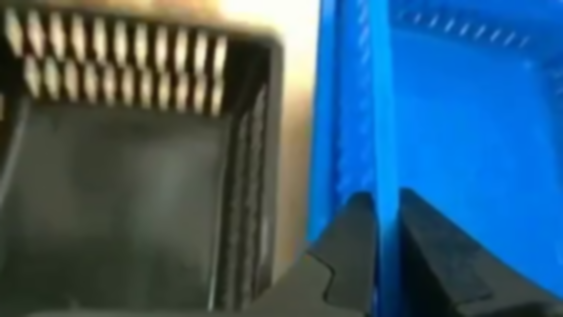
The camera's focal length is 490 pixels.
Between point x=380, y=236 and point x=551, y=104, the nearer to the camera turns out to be point x=380, y=236.
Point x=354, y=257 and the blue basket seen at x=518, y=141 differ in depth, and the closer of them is point x=354, y=257.
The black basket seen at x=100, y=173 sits 21.7 cm from the camera.
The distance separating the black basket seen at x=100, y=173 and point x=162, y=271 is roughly 5.1 cm.
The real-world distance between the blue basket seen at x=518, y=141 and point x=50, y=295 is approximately 19.7 cm.
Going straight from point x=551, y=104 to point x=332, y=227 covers 16.2 cm.
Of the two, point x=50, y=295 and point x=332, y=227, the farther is point x=50, y=295.
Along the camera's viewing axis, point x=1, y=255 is 20.6 cm out.
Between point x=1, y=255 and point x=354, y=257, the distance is 18.1 cm.
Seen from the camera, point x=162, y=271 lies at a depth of 20.5 cm.
